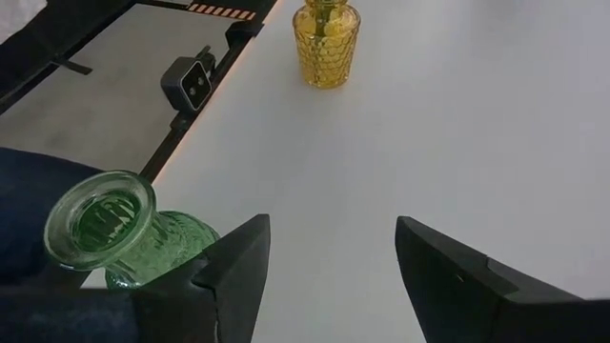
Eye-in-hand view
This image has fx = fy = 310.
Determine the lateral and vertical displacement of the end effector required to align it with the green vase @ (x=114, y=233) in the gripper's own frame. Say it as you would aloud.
Left by ten centimetres / down by two centimetres.
